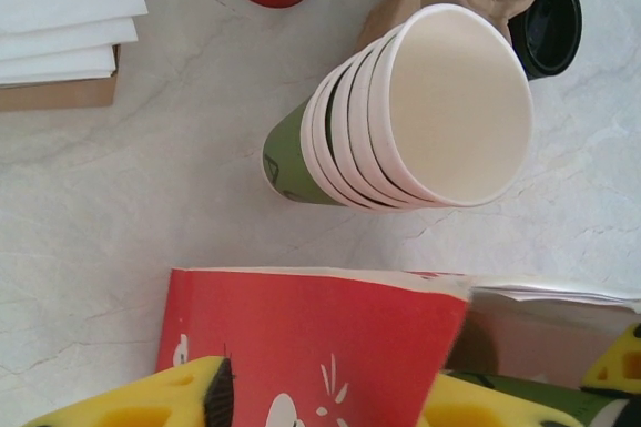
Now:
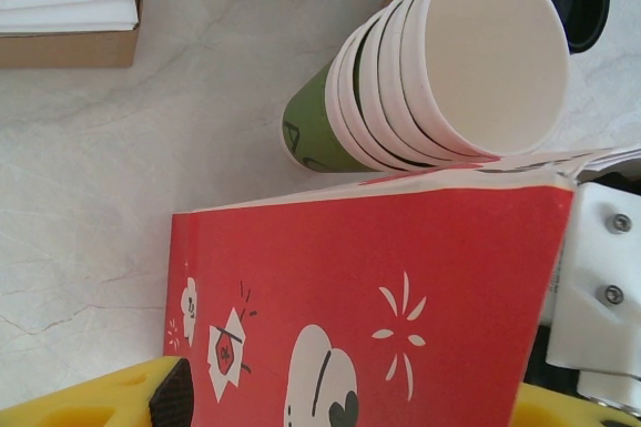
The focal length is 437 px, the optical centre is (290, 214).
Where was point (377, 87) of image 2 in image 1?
[346, 137]
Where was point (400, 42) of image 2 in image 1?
[366, 98]
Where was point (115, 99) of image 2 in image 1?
[97, 137]
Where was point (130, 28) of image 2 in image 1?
[108, 75]
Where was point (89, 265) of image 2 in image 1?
[73, 303]
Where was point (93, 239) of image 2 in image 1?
[77, 276]
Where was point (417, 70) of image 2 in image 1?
[382, 127]
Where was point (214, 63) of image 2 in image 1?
[194, 98]
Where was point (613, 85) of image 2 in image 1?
[590, 102]
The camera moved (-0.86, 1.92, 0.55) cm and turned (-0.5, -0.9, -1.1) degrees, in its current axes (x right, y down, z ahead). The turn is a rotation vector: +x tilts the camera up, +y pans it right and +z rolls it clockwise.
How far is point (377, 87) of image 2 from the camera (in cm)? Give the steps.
Match in image 1: (346, 137)
Lens distortion: small
Without the rotation = (346, 137) rotated by (0.5, 0.9, 1.1) degrees = (355, 134)
Parallax in y = 134 - 87 = 47 px
Pixels from centre = 134 - 214 = -80 px
Depth = (focal length * move down - pixels from centre * move ahead) / parallax = (437 * 1.92 - (-80) * 0.55) / 47 = (839.04 - (-44)) / 47 = 883.04 / 47 = 18.8 cm
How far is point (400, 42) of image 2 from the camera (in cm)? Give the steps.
Match in image 1: (366, 98)
Lens distortion: small
Without the rotation = (366, 98) rotated by (0.5, 0.9, 1.1) degrees = (376, 95)
Parallax in y = 95 - 42 = 53 px
Pixels from centre = 95 - 214 = -119 px
Depth = (focal length * move down - pixels from centre * move ahead) / parallax = (437 * 1.92 - (-119) * 0.55) / 53 = (839.04 - (-65.45)) / 53 = 904.49 / 53 = 17.1 cm
